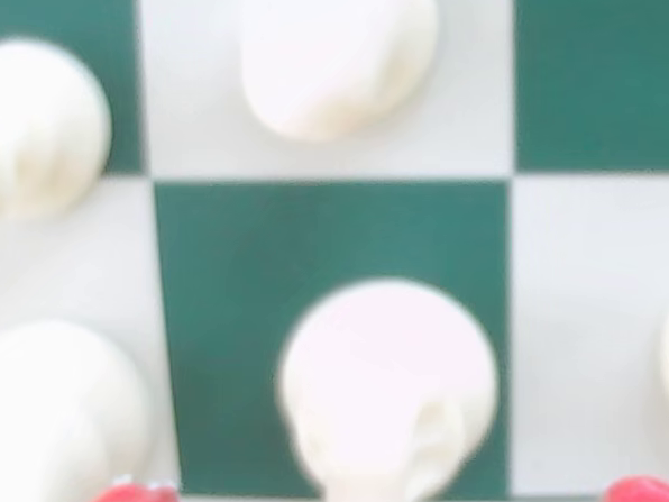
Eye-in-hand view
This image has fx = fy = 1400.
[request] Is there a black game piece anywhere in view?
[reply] No, there is no black game piece in view.
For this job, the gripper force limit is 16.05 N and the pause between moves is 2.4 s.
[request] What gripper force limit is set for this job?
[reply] The gripper force limit is 16.05 N.
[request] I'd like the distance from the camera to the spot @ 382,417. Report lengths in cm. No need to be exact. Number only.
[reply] 13
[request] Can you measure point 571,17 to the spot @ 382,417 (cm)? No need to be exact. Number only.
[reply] 4
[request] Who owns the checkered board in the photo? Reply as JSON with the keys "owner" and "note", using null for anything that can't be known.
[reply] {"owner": null, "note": "The photo can't tell who owns the board."}
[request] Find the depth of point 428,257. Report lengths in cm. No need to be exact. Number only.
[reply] 14
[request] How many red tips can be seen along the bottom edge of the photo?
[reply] Two red tips can be seen along the bottom edge.
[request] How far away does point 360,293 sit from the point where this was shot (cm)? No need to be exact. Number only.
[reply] 14
